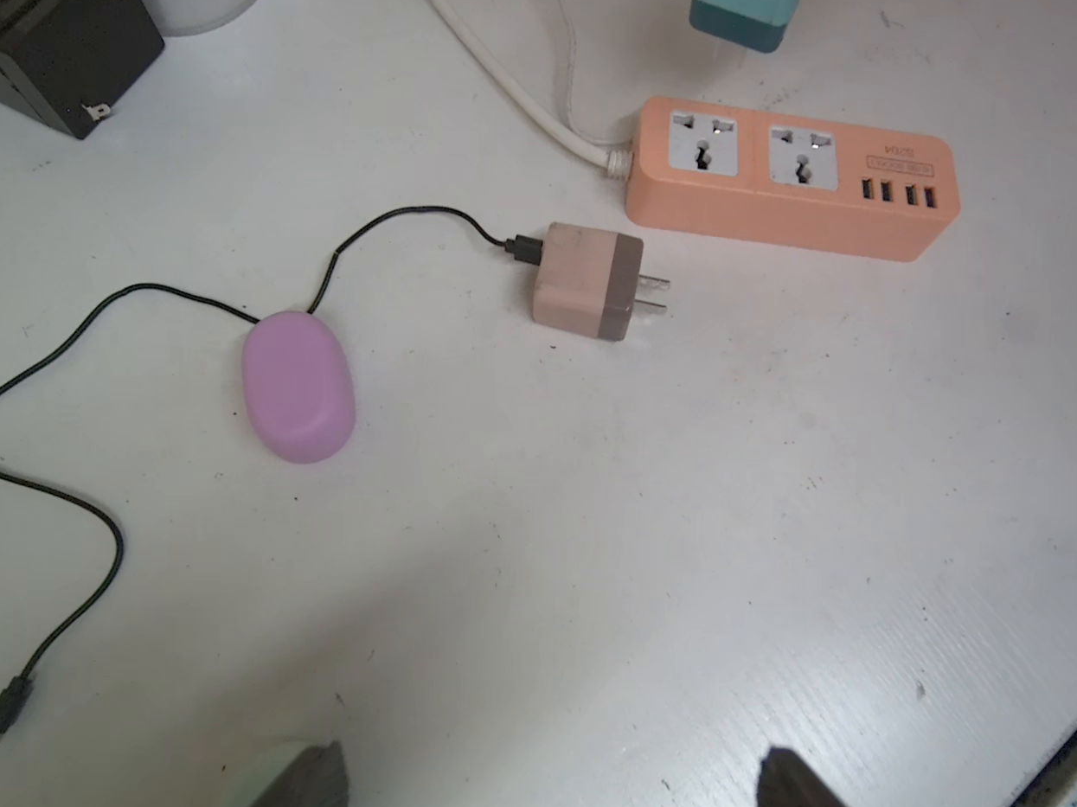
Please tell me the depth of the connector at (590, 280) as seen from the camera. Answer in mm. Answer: Roughly 257 mm from the viewpoint.
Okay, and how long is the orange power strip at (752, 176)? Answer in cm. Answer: That's around 15.7 cm.
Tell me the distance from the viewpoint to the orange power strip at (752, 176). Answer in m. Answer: Approximately 0.272 m.
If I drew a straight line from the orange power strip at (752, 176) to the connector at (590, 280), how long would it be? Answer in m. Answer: About 0.093 m.
